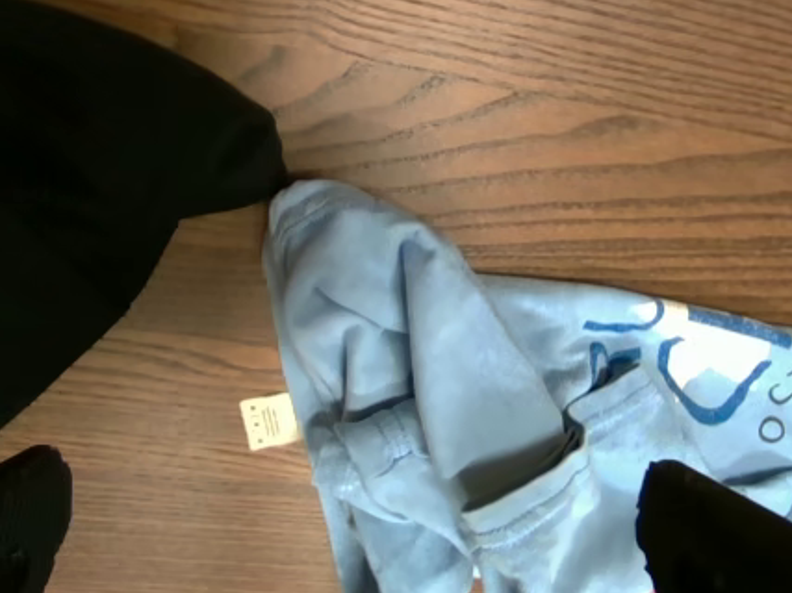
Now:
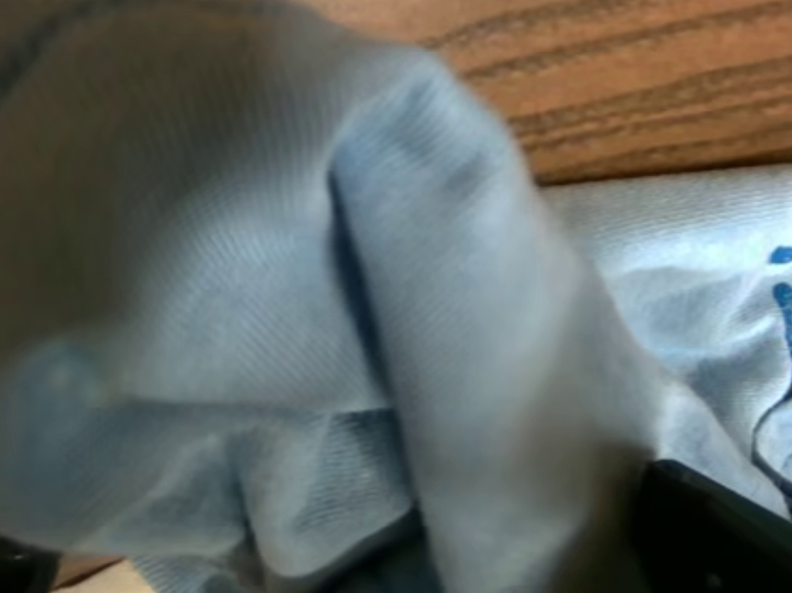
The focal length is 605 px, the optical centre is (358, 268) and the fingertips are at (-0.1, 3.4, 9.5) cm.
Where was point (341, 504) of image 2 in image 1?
[380, 368]
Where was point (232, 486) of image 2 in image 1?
[344, 345]
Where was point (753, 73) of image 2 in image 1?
[574, 244]
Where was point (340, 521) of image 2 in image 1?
[379, 374]
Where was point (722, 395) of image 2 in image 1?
[557, 383]
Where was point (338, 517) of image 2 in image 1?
[378, 373]
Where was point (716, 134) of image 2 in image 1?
[559, 266]
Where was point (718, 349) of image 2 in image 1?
[560, 364]
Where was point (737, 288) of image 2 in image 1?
[563, 333]
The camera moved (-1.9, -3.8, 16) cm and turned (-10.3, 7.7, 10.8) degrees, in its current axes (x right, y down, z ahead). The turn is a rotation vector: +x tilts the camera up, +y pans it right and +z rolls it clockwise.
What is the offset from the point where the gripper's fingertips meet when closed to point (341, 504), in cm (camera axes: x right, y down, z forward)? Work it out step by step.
In image 1: (380, 368)
Lens distortion: small
Corrected for the turn = (380, 368) rotated by (10.3, -7.7, -10.8) degrees = (307, 261)
Parallax in y = 261 - 504 = -243 px
Pixels from centre = 261 - 268 = -7 px
Depth = (focal length * move down - pixels from centre * move ahead) / parallax = (605 * (-3.8) - (-7) * 16) / (-243) = (-2299 - (-112)) / (-243) = -2187 / (-243) = 9.0 cm
Right of the camera = (x - centre x) * depth / focal length = (341 - 358) * 9.0 / 605 = -0.3 cm
Down from the camera = (y - centre y) * depth / focal length = (504 - 268) * 9.0 / 605 = 3.5 cm
Offset = (right, down, depth) - fingertips = (-0.3, 3.5, 9.0) - (-0.1, 3.4, 9.5) = (-0.2, 0.1, -0.5) cm
Is that point where the fingertips would close? yes
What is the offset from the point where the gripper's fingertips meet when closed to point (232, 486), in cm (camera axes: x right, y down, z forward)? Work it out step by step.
In image 1: (344, 345)
Lens distortion: small
Corrected for the turn = (344, 345) rotated by (10.3, -7.7, -10.8) degrees = (267, 245)
Parallax in y = 245 - 486 = -241 px
Pixels from centre = 245 - 268 = -23 px
Depth = (focal length * move down - pixels from centre * move ahead) / parallax = (605 * (-3.8) - (-23) * 16) / (-241) = (-2299 - (-368)) / (-241) = -1931 / (-241) = 8.0 cm
Right of the camera = (x - centre x) * depth / focal length = (232 - 358) * 8.0 / 605 = -1.7 cm
Down from the camera = (y - centre y) * depth / focal length = (486 - 268) * 8.0 / 605 = 2.9 cm
Offset = (right, down, depth) - fingertips = (-1.7, 2.9, 8.0) - (-0.1, 3.4, 9.5) = (-1.6, -0.5, -1.5) cm
Is that point where the fingertips would close? maybe
